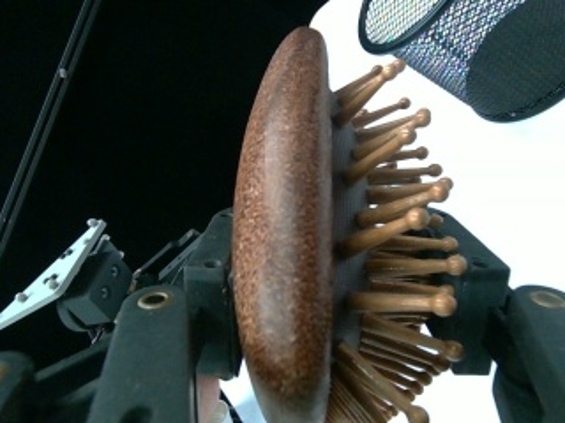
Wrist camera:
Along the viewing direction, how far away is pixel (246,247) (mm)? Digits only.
61

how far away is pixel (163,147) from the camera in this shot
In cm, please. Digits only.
125.9

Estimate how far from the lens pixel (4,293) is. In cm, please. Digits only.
103.5

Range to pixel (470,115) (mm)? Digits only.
255

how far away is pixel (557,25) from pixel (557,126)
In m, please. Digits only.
0.051

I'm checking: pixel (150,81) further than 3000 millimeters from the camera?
No.

